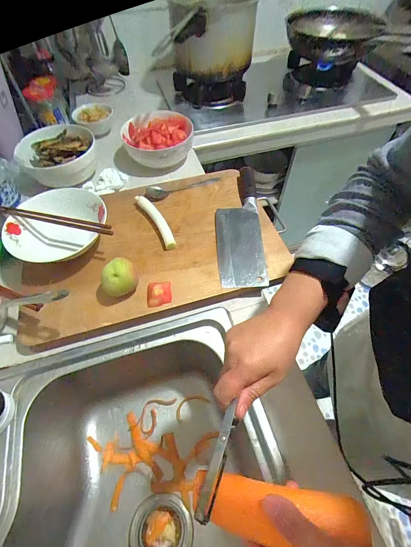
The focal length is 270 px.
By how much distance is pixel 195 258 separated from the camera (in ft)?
1.666

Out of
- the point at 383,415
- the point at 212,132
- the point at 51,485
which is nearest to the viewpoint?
the point at 383,415

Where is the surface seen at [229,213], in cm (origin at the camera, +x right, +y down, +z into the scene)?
(5.0, -12.4, 56.2)

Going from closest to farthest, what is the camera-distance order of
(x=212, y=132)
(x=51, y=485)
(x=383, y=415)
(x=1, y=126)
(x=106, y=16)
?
1. (x=383, y=415)
2. (x=51, y=485)
3. (x=1, y=126)
4. (x=212, y=132)
5. (x=106, y=16)

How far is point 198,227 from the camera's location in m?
0.553

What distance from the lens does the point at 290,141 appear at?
0.825 m

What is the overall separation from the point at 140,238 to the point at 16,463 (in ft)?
1.295

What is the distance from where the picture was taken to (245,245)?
521 millimetres

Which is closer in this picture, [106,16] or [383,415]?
[383,415]

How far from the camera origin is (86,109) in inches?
29.34

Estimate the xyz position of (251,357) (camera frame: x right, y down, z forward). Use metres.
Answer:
(0.046, 0.084, 0.271)

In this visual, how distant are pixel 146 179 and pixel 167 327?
0.405 meters

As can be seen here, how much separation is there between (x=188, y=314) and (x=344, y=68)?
0.907m

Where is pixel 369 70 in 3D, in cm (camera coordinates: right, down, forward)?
(52.8, -65.6, 87.2)

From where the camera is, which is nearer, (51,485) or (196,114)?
(51,485)

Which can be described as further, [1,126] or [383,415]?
[1,126]

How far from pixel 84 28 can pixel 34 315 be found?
3.096 ft

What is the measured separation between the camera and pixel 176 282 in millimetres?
473

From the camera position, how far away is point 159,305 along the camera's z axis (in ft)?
1.477

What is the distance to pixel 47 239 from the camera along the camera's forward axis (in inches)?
20.53

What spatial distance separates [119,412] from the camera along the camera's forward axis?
55.5 cm

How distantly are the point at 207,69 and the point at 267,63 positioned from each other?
218 millimetres

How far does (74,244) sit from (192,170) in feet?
1.206
